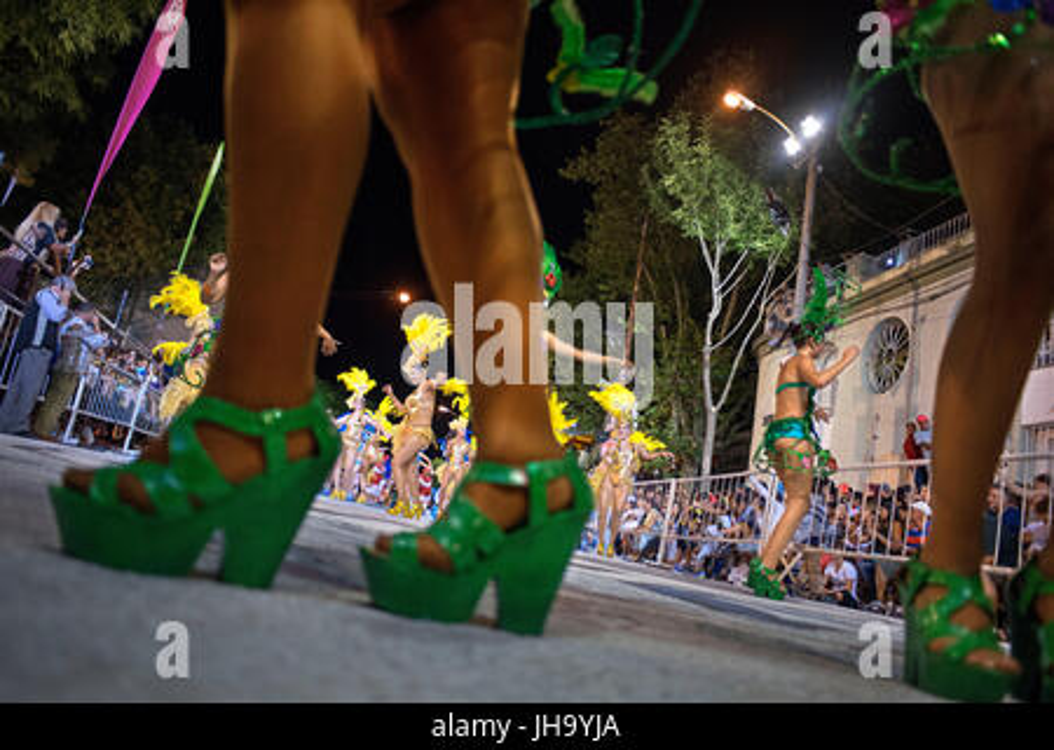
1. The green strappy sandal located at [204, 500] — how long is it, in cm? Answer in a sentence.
I'd guess 24.0 centimetres.
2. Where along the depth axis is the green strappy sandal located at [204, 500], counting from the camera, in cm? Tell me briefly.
88.2 centimetres, roughly.
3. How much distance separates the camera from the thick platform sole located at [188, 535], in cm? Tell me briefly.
Roughly 87.6 centimetres from the viewpoint.
